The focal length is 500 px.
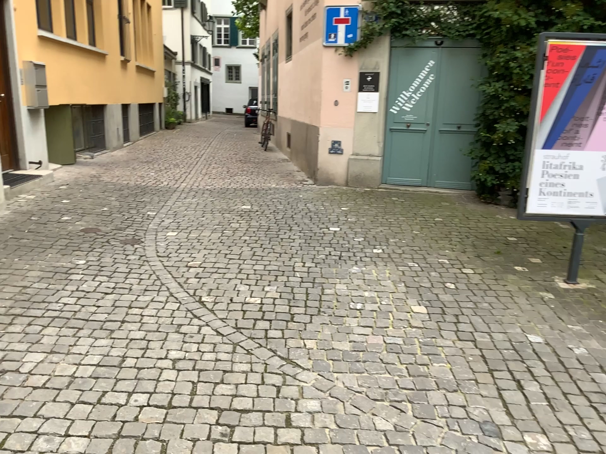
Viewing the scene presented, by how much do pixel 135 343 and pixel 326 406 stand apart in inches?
46.8

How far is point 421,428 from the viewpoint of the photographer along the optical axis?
91.3 inches

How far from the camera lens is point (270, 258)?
4508 millimetres

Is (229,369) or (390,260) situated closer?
(229,369)

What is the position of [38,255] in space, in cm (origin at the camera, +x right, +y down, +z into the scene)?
(-215, 23, 416)

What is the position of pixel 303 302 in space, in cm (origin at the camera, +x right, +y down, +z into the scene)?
(4, 54, 360)

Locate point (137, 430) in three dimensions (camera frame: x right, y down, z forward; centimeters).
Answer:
(-69, 87, 216)

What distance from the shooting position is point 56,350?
2738mm

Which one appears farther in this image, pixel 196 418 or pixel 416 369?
pixel 416 369

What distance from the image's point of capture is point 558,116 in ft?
12.5

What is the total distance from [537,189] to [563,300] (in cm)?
88

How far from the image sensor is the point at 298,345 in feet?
9.86

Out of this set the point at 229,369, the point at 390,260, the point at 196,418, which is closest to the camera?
the point at 196,418

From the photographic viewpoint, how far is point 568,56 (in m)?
3.68

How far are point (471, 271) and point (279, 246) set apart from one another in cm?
175

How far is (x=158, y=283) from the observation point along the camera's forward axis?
382 cm

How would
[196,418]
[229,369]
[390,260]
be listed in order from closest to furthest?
[196,418] < [229,369] < [390,260]

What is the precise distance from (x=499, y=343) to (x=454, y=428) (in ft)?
3.28

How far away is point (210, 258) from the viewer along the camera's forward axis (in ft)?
14.6

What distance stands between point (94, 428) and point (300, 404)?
0.93 metres

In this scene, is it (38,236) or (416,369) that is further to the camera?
(38,236)

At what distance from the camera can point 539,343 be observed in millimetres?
3180

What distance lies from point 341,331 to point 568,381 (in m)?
1.30
